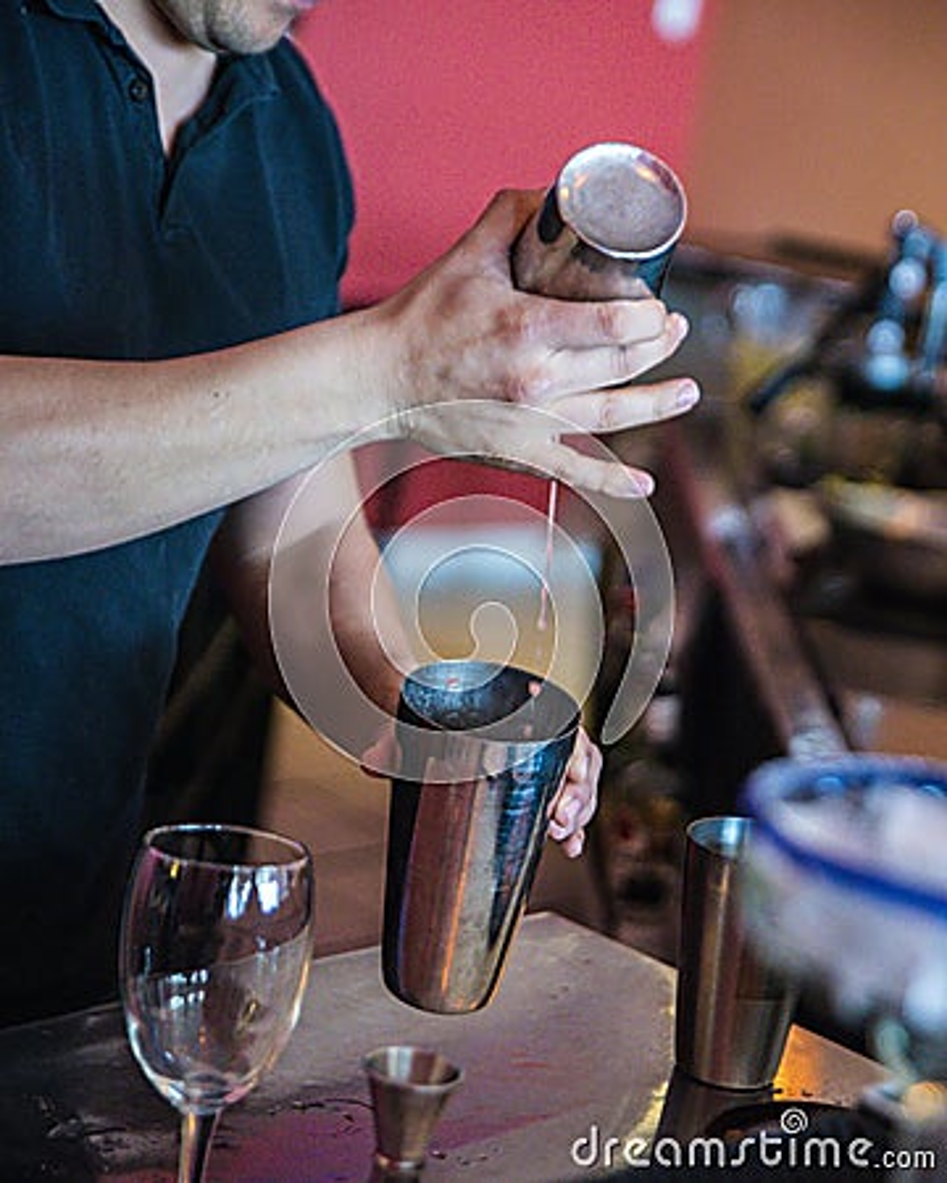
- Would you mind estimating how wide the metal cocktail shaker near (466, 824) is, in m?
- 0.077m
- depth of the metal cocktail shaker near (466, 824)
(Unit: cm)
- 152.8cm
